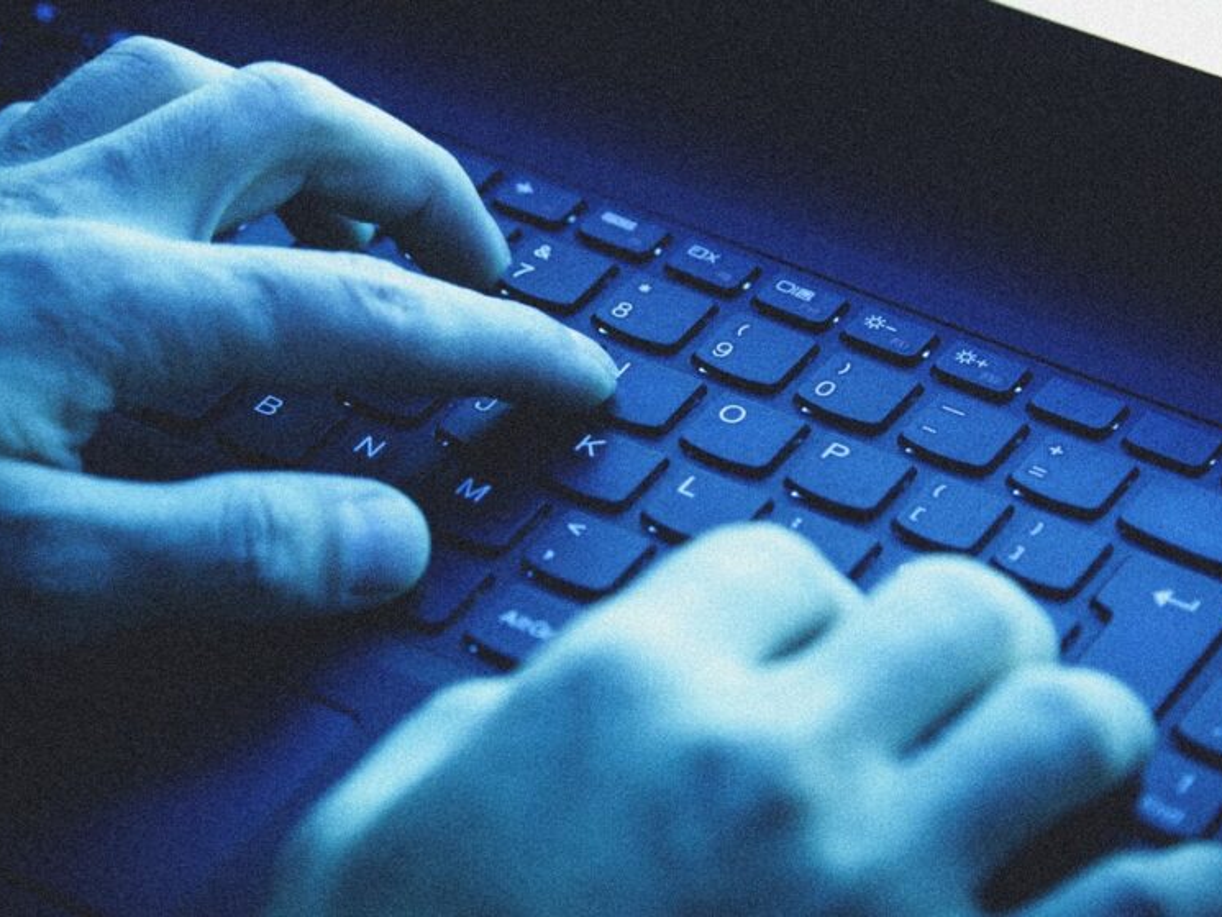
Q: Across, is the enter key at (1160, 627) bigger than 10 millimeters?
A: Yes
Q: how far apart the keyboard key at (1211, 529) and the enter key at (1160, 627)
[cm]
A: It's about 2.4 centimeters.
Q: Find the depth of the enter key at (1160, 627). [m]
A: About 0.415 meters from the camera.
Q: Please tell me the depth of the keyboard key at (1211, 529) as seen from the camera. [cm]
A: The depth is 43.1 centimeters.
